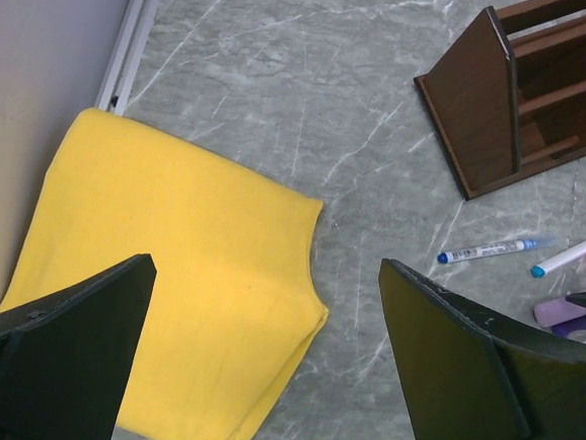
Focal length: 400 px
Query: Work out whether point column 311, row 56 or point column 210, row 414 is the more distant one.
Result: point column 311, row 56
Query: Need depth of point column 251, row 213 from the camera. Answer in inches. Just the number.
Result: 15.1
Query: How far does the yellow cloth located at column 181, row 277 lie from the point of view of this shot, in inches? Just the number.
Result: 14.6
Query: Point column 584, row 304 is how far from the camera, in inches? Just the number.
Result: 14.2
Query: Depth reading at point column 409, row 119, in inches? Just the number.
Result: 17.5
